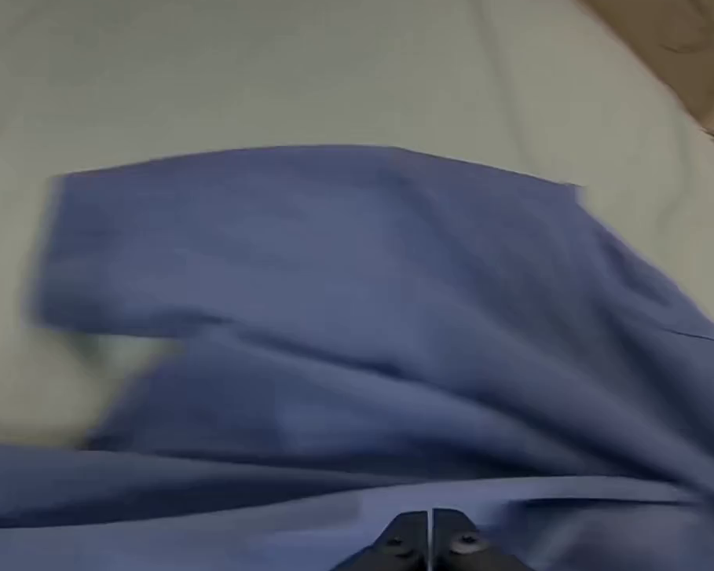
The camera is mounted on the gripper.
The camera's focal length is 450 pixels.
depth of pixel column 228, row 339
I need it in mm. approximately 187 millimeters
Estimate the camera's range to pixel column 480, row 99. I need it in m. approximately 0.35 meters
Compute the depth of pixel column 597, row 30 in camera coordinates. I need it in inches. approximately 23 inches
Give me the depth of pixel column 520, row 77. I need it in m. approximately 0.39 meters
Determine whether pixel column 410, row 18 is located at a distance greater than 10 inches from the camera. yes
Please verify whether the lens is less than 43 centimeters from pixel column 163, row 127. yes
